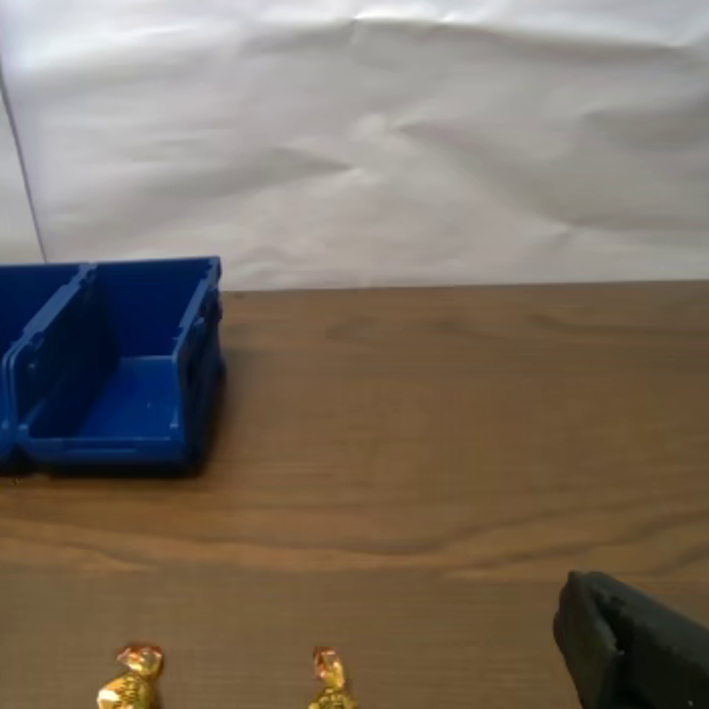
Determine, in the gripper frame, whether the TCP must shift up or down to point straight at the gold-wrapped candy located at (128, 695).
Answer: down
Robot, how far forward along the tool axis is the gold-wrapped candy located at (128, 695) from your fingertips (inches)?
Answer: 3.8in
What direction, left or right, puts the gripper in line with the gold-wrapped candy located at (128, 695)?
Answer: left
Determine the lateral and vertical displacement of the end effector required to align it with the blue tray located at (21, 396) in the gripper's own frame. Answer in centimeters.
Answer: left: 14.0cm, down: 11.9cm
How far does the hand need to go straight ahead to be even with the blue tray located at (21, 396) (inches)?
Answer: 9.8in
